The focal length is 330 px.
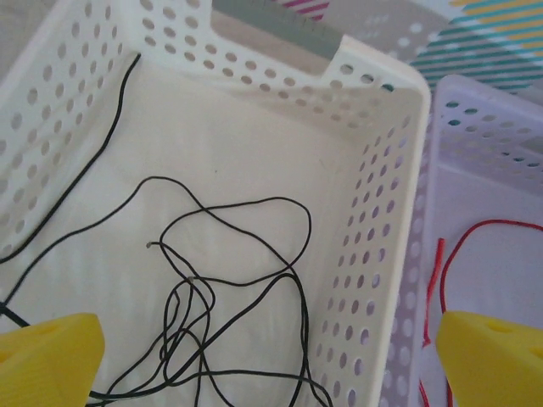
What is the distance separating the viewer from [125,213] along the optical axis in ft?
0.73

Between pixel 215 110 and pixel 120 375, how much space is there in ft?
0.62

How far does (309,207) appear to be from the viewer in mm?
252

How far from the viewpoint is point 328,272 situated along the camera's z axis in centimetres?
23.9

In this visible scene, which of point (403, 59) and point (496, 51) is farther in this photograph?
point (403, 59)

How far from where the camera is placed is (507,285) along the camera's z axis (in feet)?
0.90

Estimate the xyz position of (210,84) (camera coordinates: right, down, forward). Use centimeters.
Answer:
(-4.3, -9.2, 25.5)

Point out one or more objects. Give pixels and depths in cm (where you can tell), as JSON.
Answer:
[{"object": "red cable", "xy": [501, 222]}, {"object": "white basket", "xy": [387, 221], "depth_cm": 19.0}, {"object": "black cable", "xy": [242, 206]}]

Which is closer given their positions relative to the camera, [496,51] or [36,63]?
[36,63]

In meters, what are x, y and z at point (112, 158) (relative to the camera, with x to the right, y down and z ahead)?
(-0.106, -0.031, 0.228)

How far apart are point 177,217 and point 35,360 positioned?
0.535 feet

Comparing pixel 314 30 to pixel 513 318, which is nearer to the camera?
pixel 314 30

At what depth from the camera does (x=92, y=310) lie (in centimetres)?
20.4

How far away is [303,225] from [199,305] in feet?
0.30

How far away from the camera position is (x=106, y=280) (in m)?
0.21

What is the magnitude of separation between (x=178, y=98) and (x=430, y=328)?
25.7 centimetres

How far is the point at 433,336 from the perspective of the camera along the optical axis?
0.25 m

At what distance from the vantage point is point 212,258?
0.23m
